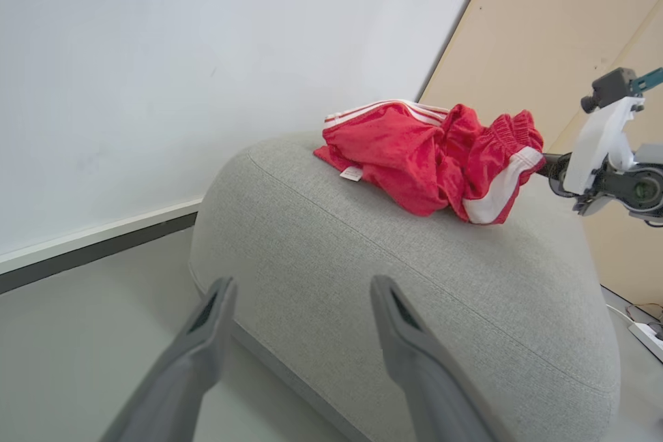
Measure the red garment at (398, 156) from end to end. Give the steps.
True size: about 24.7 cm
Opposite edges: (317, 149), (536, 170)
Apparent size = sqrt((536 - 317)^2 + (170 - 149)^2) = 220 px
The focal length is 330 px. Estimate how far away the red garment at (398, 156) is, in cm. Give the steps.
Depth = focal length * true size / apparent size = 330 * 24.7 / 220 = 37.0 cm
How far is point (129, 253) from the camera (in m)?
0.677
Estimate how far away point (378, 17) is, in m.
0.893
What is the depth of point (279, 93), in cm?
76.8
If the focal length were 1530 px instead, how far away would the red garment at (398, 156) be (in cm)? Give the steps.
Depth = focal length * true size / apparent size = 1530 * 24.7 / 220 = 171.8 cm
